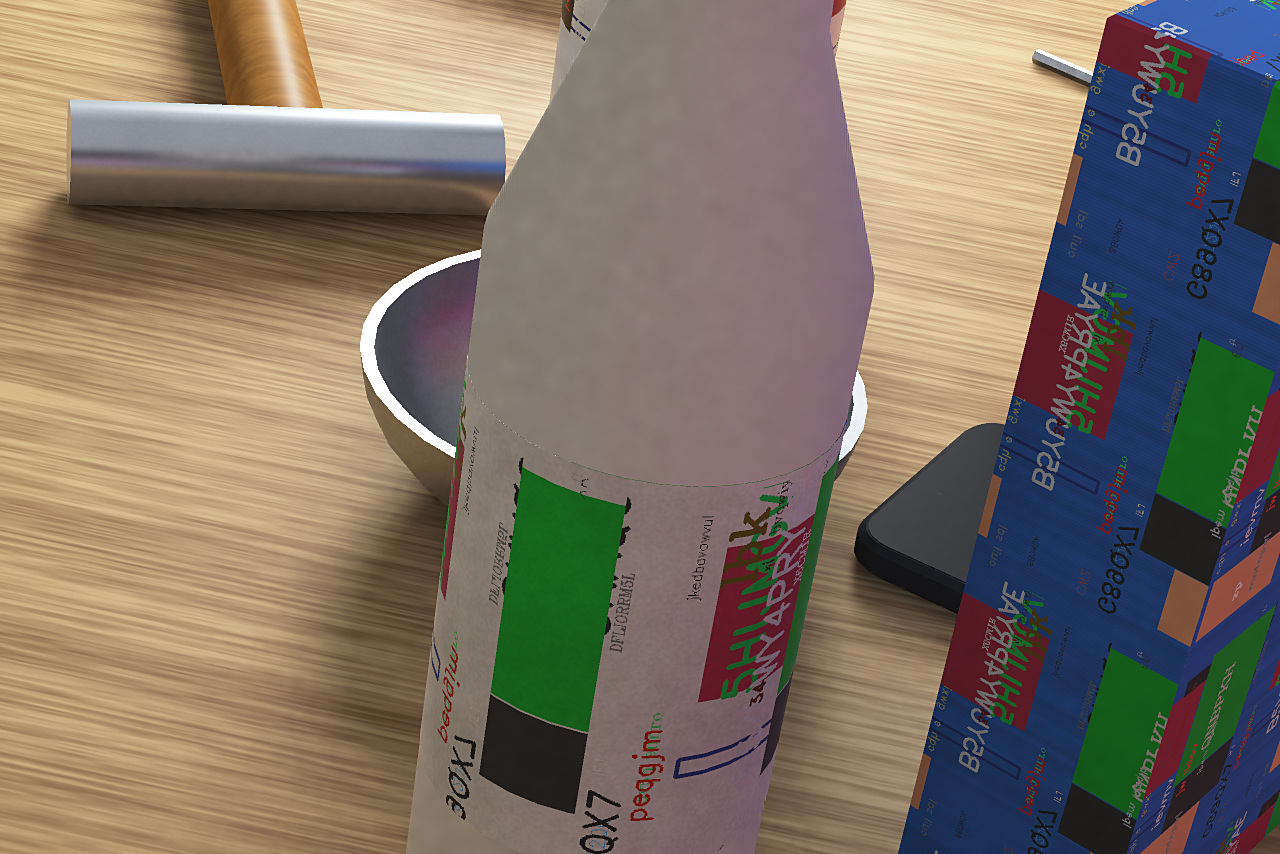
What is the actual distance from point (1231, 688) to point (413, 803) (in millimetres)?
143

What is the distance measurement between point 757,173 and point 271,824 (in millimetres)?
178

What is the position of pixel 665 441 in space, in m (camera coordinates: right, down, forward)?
(0.004, 0.002, 0.389)

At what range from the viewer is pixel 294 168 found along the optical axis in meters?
0.68

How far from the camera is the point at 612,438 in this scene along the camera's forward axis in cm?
39.0

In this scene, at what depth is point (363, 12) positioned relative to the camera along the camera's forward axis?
2.655ft

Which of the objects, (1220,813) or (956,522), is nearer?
(1220,813)

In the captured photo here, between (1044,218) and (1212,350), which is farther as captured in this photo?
(1044,218)

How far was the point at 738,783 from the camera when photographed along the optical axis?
435mm

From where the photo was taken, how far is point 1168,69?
0.40m

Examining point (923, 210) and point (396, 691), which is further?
point (923, 210)

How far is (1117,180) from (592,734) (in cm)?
11.8

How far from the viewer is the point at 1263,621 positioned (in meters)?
0.46

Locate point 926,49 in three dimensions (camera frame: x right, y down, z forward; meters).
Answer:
(0.091, -0.120, 0.847)

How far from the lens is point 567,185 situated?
15.12 inches

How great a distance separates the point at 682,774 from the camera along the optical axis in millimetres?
425

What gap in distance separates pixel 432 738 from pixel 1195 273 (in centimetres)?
14.5
